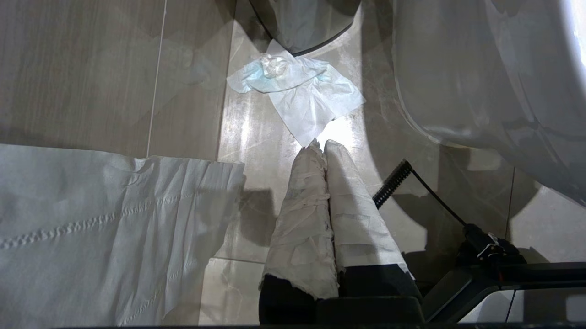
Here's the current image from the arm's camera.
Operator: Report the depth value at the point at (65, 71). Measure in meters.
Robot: 0.227 meters
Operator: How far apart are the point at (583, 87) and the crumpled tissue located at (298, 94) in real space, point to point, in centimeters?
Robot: 46.6 centimeters
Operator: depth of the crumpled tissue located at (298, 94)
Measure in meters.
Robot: 0.608 meters
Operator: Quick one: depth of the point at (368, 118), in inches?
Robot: 24.3 inches
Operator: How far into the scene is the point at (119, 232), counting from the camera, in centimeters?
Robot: 12.1 centimeters
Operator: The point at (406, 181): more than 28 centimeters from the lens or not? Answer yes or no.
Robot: Yes
